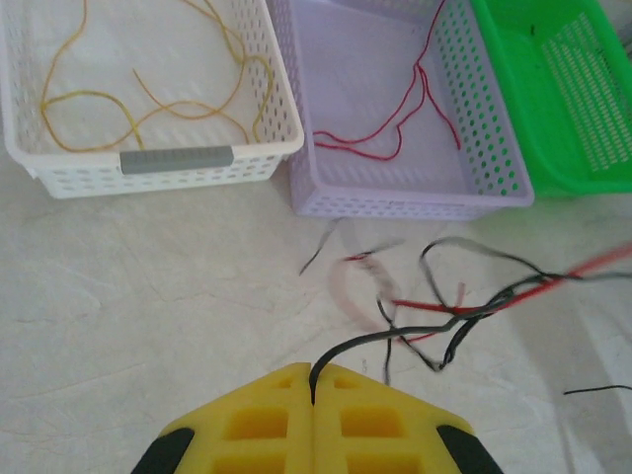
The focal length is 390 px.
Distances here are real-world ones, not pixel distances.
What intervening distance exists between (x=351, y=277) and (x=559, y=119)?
471 mm

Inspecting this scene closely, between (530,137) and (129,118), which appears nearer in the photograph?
(129,118)

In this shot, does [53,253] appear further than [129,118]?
No

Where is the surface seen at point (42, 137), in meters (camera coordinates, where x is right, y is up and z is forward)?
(-0.228, 0.086, 0.327)

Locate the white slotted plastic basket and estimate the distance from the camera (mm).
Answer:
(89, 178), 281 mm

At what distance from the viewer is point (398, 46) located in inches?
20.98

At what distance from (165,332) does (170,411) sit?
61 mm

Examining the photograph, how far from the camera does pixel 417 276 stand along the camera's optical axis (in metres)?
0.423

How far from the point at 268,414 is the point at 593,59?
73.7cm

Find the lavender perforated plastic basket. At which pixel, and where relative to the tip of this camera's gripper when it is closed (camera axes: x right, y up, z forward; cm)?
(415,205), offset (10.2, 6.7, 28.8)

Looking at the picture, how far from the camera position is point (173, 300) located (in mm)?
327

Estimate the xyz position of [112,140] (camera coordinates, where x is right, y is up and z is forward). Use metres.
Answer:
(-0.180, 0.089, 0.349)

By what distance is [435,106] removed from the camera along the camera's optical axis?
518mm

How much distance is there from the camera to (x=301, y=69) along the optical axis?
35.1cm

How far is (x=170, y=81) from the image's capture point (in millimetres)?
390

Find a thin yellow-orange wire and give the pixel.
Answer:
(87, 93)

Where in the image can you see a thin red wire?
(423, 77)

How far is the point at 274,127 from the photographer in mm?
367

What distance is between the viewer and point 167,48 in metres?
0.401

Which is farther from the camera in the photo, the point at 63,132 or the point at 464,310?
the point at 464,310

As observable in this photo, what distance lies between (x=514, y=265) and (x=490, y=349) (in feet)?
0.388
